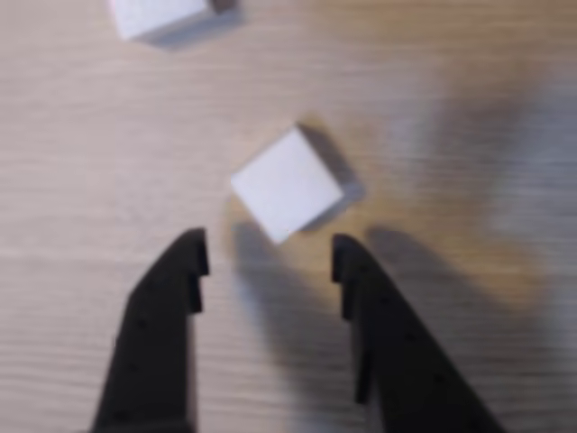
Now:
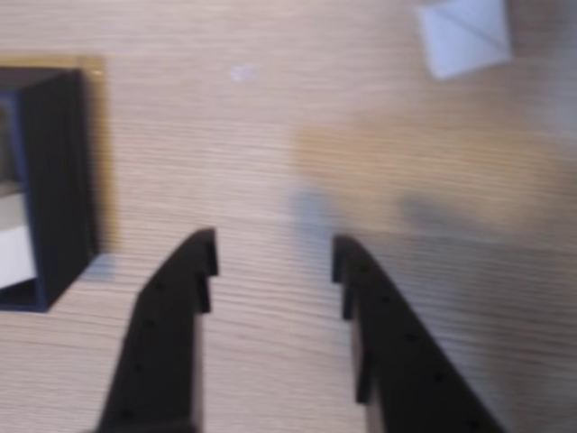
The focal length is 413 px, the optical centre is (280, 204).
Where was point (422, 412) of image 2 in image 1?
on the gripper
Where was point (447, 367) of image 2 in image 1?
on the gripper
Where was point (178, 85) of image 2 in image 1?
out of view
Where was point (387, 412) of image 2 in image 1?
on the gripper
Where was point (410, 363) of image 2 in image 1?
on the gripper
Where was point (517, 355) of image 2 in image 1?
hidden
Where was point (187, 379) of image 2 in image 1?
on the gripper
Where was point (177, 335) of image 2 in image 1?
on the gripper
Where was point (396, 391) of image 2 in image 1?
on the gripper
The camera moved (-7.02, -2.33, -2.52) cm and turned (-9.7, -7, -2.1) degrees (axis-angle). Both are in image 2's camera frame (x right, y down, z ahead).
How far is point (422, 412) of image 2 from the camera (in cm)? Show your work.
Match in image 1: it moves with the camera, so can't triangulate
Depth by eye ~ 6.4 cm
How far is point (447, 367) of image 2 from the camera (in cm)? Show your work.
Match in image 1: it moves with the camera, so can't triangulate
Depth by eye ~ 7.3 cm
